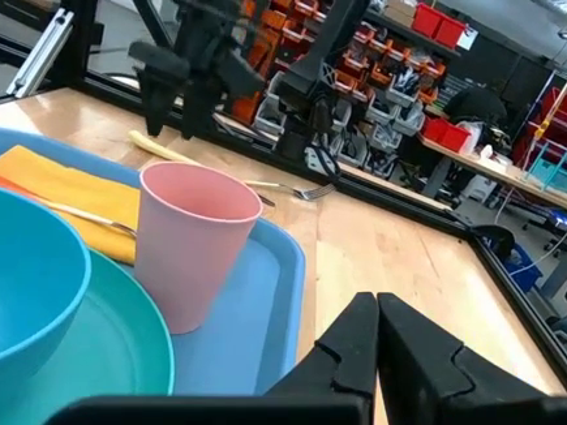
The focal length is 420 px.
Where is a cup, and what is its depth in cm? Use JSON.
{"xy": [194, 226], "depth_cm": 25.0}
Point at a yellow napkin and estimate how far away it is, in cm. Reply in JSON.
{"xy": [67, 187], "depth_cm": 39.7}
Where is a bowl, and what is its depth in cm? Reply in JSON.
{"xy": [0, 254], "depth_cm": 24.9}
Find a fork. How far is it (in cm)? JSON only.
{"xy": [308, 194], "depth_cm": 65.2}
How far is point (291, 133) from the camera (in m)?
0.698
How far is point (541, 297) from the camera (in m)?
2.945
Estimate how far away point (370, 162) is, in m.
2.262
